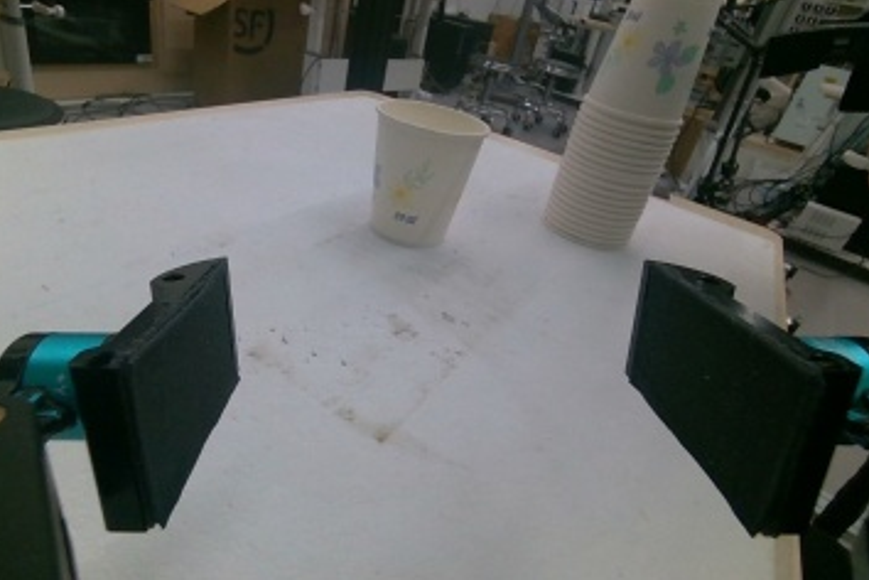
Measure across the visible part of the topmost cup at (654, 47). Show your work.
Actual size ~ 5.6 cm
Edge pixels: (617, 34), (698, 63)
Apparent size = sqrt((698 - 617)**2 + (63 - 34)**2) = 86 px
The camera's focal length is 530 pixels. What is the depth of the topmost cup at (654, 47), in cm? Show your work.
Depth = focal length * actual size / apparent size = 530 * 5.6 / 86 = 34.5 cm
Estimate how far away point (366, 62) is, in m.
1.531
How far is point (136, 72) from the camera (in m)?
2.665
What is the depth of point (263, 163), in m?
0.437
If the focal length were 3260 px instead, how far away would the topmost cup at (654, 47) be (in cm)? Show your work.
Depth = focal length * actual size / apparent size = 3260 * 5.6 / 86 = 212.3 cm
